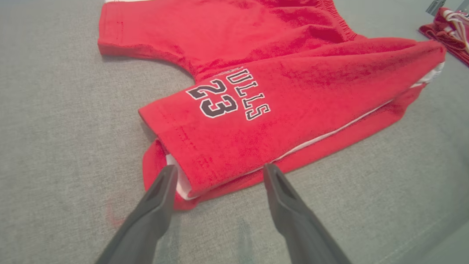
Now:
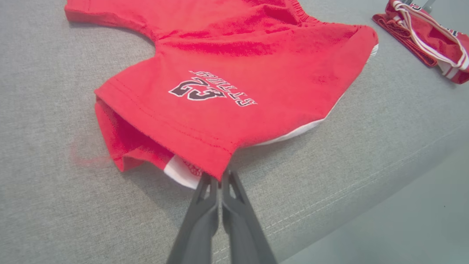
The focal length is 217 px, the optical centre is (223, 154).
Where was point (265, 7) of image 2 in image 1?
[310, 28]
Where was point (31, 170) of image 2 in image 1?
[65, 236]
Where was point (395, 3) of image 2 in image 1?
[446, 13]
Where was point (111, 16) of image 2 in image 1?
[146, 48]
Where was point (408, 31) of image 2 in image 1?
[462, 43]
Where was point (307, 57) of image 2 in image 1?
[364, 82]
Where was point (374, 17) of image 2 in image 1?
[421, 28]
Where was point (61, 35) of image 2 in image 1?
[94, 71]
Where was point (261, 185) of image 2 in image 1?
hidden
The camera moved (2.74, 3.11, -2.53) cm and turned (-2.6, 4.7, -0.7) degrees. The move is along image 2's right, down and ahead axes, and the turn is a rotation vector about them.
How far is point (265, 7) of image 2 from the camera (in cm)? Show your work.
Match in image 1: (310, 28)
Lens distortion: small
With the camera's turn undone = (310, 28) rotated by (2.6, -4.7, 0.7) degrees = (294, 19)
Disparity in x = 294 - 265 = 29 px
Pixels from centre = 294 - 223 = 71 px
Depth = (focal length * move right - pixels from centre * move ahead) / disparity = (217 * 2.74 - 71 * (-2.53)) / 29 = (594.58 - (-179.63)) / 29 = 774.21 / 29 = 26.7 cm
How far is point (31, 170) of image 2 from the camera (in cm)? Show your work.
Match in image 1: (65, 236)
Lens distortion: too large to triangulate
Depth by eye: about 14.4 cm
